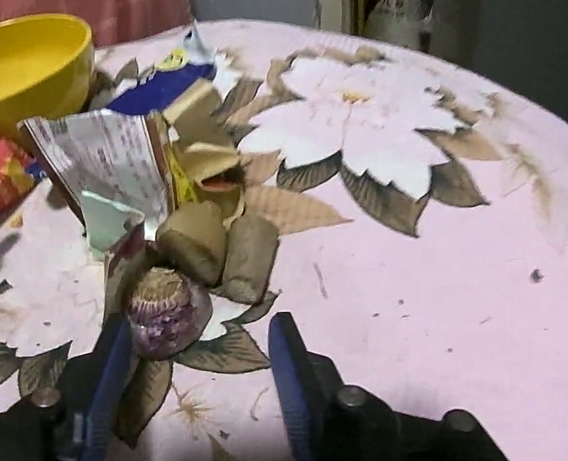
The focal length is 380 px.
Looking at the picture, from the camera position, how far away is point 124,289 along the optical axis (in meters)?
0.12

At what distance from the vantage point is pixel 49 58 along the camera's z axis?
23.4 cm

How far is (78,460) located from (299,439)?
48mm

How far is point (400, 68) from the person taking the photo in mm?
214

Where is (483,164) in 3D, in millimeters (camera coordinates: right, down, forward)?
(94, -29, 156)

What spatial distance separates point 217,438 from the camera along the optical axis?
0.10 m

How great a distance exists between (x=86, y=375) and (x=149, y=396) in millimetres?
36

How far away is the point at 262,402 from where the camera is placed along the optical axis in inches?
4.27

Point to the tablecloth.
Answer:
(481, 271)

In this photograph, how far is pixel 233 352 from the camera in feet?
0.40

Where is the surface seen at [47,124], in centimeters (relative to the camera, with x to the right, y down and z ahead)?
(-8.6, -4.1, 11.8)

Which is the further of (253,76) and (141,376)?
(253,76)

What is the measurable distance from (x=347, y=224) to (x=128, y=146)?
3.54 inches

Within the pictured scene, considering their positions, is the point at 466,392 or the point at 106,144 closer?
the point at 466,392

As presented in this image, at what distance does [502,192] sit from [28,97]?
24.0 cm

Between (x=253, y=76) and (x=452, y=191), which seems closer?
(x=452, y=191)

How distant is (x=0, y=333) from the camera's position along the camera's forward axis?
0.364 feet

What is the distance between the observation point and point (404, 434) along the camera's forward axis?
7.4 centimetres
